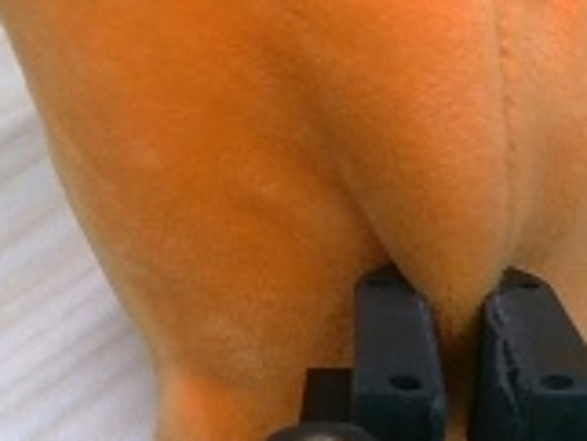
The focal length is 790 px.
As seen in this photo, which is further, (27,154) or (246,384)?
(27,154)

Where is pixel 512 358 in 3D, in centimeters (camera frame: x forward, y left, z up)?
(7.7, -2.2, -1.4)

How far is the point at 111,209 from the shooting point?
97 mm

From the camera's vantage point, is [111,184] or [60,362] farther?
[60,362]

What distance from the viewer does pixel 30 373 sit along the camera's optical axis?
0.166 m

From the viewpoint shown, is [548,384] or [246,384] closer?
[548,384]

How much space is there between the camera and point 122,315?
0.175m

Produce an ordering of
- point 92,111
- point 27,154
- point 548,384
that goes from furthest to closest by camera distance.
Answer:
point 27,154
point 92,111
point 548,384

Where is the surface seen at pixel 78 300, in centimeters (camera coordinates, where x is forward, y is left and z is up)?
(17.8, 4.6, -1.8)

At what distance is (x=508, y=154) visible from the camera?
8.6 centimetres

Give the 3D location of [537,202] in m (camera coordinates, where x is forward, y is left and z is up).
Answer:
(0.093, -0.029, 0.002)

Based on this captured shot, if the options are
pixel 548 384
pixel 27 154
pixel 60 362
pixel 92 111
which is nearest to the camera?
pixel 548 384

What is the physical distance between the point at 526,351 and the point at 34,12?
0.210 feet

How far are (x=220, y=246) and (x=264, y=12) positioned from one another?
27mm

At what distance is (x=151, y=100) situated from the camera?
8.9cm

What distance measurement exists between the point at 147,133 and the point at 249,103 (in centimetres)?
1.2

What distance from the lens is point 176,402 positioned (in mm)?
110

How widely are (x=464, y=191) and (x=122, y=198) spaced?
40mm

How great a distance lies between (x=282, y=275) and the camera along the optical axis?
95 millimetres

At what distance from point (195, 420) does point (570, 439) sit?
5.4 cm

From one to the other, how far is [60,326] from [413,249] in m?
0.108

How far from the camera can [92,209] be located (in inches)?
3.91

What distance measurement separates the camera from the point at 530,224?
0.307 ft
